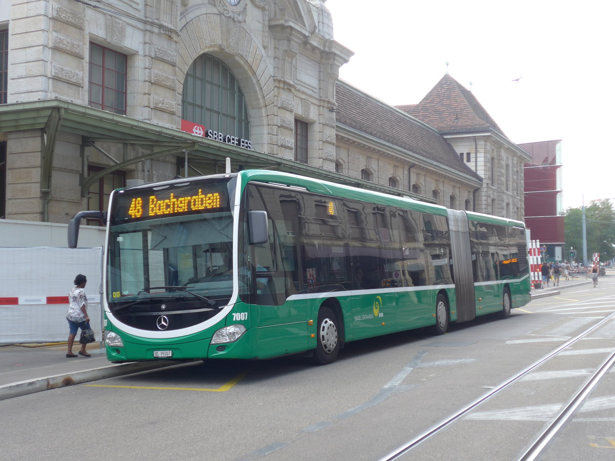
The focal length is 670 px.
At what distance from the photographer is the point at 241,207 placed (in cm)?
940

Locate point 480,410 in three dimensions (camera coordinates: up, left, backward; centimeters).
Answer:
(-192, -185, -721)

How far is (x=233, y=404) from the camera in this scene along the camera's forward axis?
25.8ft

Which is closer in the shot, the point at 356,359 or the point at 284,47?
the point at 356,359

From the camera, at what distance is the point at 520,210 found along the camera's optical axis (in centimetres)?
5806

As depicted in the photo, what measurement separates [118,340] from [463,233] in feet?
35.8

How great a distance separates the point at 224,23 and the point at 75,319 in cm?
1204

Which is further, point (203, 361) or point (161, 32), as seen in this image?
point (161, 32)

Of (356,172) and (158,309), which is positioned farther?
(356,172)

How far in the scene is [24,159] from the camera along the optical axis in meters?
15.2

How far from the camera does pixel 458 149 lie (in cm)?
4912

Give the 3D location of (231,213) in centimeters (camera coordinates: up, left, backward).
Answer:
(24, 105, -940)

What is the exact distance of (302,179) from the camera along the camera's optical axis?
11008mm

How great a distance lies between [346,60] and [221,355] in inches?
777

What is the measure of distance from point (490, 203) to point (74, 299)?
139ft

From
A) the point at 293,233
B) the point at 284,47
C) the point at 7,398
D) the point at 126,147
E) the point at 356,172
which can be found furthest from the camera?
the point at 356,172

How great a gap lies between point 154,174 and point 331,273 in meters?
8.35

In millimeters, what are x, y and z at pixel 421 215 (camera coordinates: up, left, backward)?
(347, -2606, -15492)

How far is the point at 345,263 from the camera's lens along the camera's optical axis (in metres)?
11.8

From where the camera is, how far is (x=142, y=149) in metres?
17.6

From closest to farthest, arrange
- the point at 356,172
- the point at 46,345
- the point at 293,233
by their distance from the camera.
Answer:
the point at 293,233
the point at 46,345
the point at 356,172

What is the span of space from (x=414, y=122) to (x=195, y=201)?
3541 cm

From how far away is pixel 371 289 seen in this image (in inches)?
496
